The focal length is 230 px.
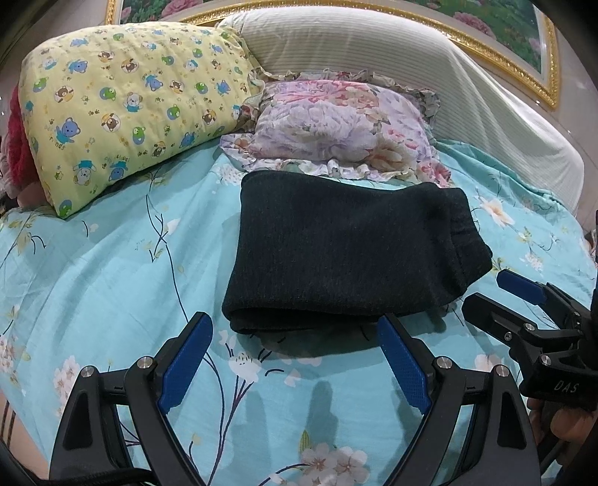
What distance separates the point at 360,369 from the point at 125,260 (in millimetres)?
244

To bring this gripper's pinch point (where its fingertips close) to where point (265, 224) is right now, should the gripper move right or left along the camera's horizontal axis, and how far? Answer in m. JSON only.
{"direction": "left", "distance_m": 0.020}

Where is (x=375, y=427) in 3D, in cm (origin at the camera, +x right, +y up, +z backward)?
(5.5, -11.7, -11.3)

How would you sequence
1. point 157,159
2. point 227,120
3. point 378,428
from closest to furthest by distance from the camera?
point 378,428 < point 157,159 < point 227,120

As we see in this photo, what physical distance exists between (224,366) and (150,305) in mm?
85

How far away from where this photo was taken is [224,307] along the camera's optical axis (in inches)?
5.47

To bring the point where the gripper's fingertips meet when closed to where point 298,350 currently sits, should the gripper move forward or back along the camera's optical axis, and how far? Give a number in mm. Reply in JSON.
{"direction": "forward", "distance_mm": 29}

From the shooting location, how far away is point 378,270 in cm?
15.5

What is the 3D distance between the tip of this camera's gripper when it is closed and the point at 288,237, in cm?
5.4

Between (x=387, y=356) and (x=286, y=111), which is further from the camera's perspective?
(x=286, y=111)

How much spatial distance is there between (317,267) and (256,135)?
0.340 meters

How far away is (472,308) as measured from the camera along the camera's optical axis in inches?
4.14

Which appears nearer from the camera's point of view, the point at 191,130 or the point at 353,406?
the point at 353,406

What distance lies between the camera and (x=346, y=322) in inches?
5.75

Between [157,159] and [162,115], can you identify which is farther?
[157,159]

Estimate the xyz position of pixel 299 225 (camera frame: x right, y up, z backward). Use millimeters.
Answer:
(5, 19, -175)

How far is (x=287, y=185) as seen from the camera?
19.8 cm

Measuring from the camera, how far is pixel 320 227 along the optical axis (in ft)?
0.595

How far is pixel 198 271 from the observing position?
206 mm

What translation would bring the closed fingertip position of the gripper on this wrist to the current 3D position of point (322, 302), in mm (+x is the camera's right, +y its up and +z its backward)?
(17, 5, -1)

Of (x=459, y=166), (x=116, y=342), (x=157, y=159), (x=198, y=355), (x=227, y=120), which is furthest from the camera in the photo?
(x=459, y=166)

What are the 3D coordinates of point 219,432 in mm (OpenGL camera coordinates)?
(-47, -114, -106)

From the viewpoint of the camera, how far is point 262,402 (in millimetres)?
127

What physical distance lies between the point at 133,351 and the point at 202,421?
0.077 meters

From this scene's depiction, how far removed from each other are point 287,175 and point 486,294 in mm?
272

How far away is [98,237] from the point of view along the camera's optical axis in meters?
0.198

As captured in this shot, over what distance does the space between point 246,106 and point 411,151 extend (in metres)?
0.339
